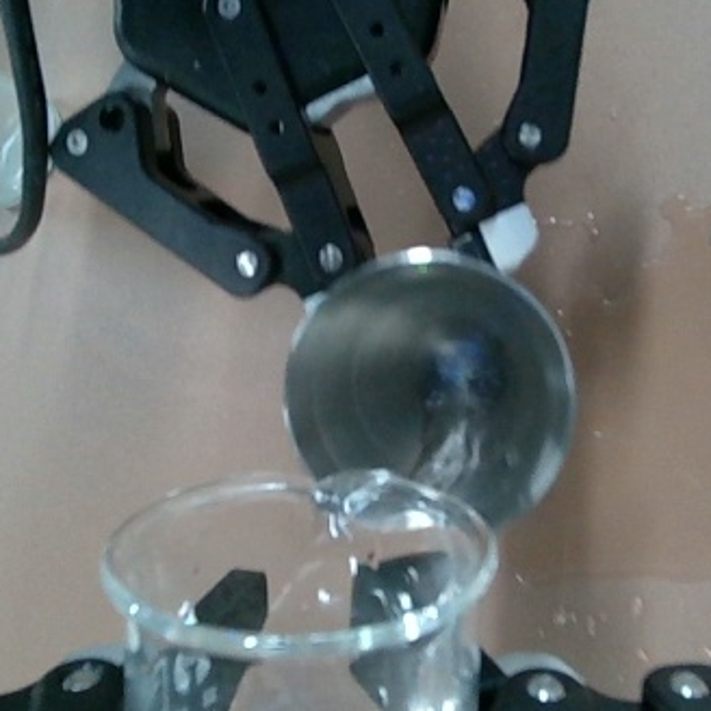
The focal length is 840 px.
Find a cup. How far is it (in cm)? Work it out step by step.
Pixel: (304, 657)
Edge pixels: (128, 647), (477, 647)
Size in pixels = 477 − 128 = 349 px
Physical size ≈ 4.6 cm
Distance from the camera = focal length × physical size ÷ size in pixels = 840 × 4.6 ÷ 349 = 11.1 cm
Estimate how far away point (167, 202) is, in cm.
19.9
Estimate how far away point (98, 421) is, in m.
0.402
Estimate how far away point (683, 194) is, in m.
0.269
